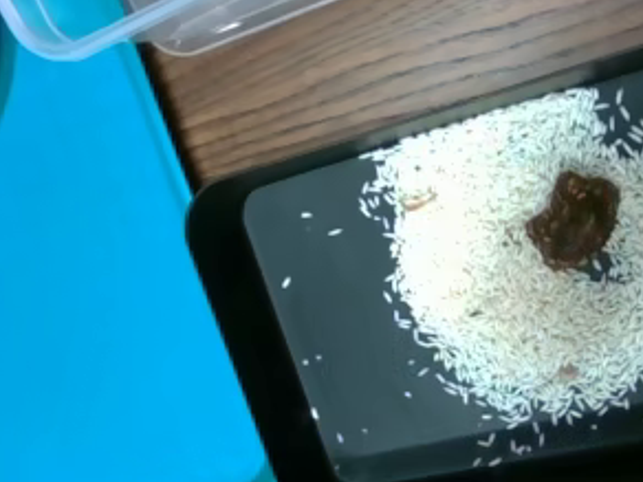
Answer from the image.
Does the point at <412, 122> fall at a range of less than 60 cm from the camera?
=> yes
hey which is further back, the point at <161, 16> or the point at <470, 377>
=> point at <470, 377>
What's the z-distance of the point at <159, 196> from the camera? Measure in centimeters. A rough figure will do.
=> 37
